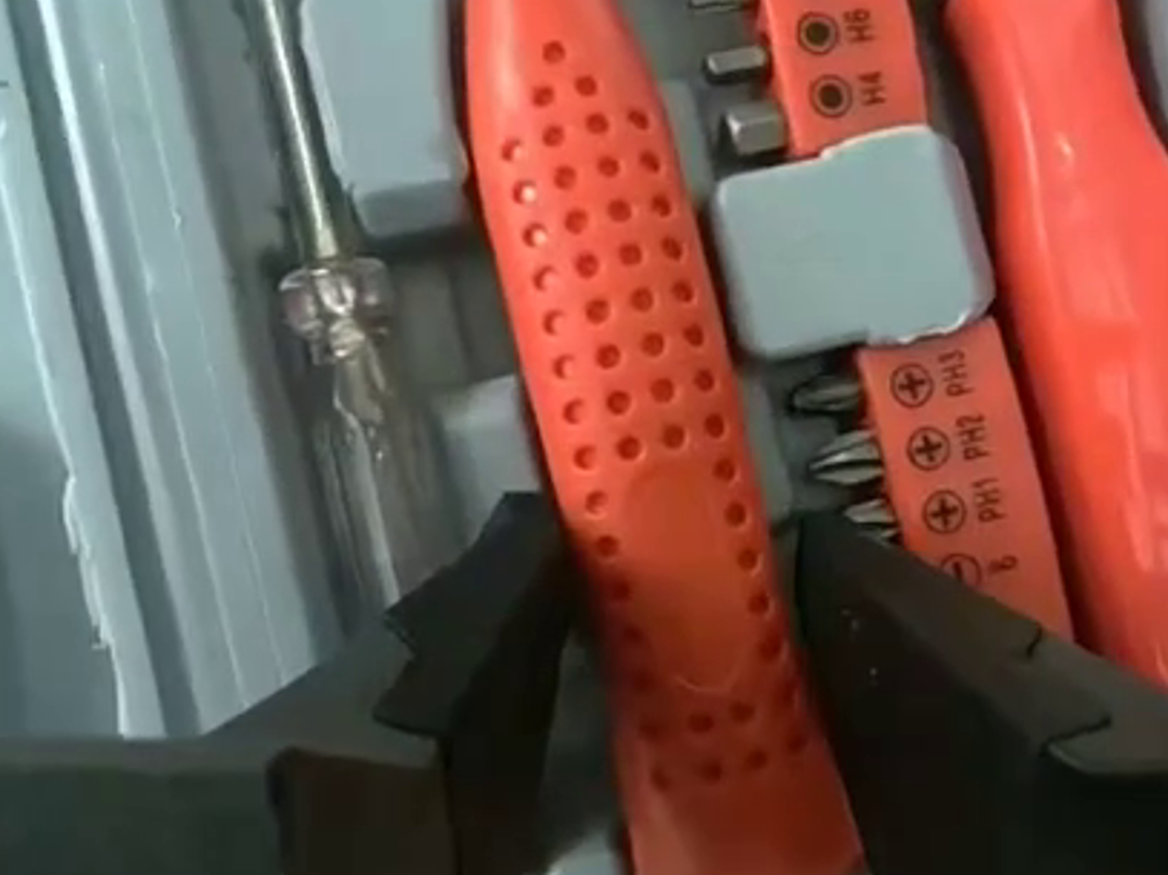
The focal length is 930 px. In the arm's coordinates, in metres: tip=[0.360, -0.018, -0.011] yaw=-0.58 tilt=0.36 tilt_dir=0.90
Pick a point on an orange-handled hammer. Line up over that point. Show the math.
Orange-handled hammer: at (627, 294)
Where the gripper would land: (676, 550)
Gap right in the picture ~ -0.006 m
Gap up in the picture ~ 0.028 m
Picture right, in the arm's axes = (cos(yaw), sin(yaw)) = (cos(-0.58), sin(-0.58)) = (0.836, -0.548)
Picture up, in the arm's axes = (-sin(yaw), cos(yaw)) = (0.548, 0.836)
Move = gap right * picture right + gap up * picture up = -0.006 * (0.836, -0.548) + 0.028 * (0.548, 0.836) = (0.010, 0.027) m
Goal = tip + move = (0.360, -0.018) + (0.010, 0.027) = (0.370, 0.009) m
Distance to move = sqrt(0.010**2 + 0.027**2) = 0.029 m
Lined up before the move (within 0.02 m)? 0.029 >= 0.02, so no
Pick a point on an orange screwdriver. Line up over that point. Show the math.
Orange screwdriver: at (1114, 354)
Where the gripper would land: (676, 550)
Gap right in the picture ~ 0.044 m
Gap up in the picture ~ 0.023 m
Picture right, in the arm's axes = (cos(yaw), sin(yaw)) = (cos(-0.58), sin(-0.58)) = (0.836, -0.548)
Picture up, in the arm's axes = (-sin(yaw), cos(yaw)) = (0.548, 0.836)
Move = gap right * picture right + gap up * picture up = 0.044 * (0.836, -0.548) + 0.023 * (0.548, 0.836) = (0.049, -0.005) m
Goal = tip + move = (0.360, -0.018) + (0.049, -0.005) = (0.409, -0.023) m
Distance to move = sqrt(0.049**2 + (-0.005)**2) = 0.049 m
Lined up before the move (within 0.02 m)? 0.049 >= 0.02, so no
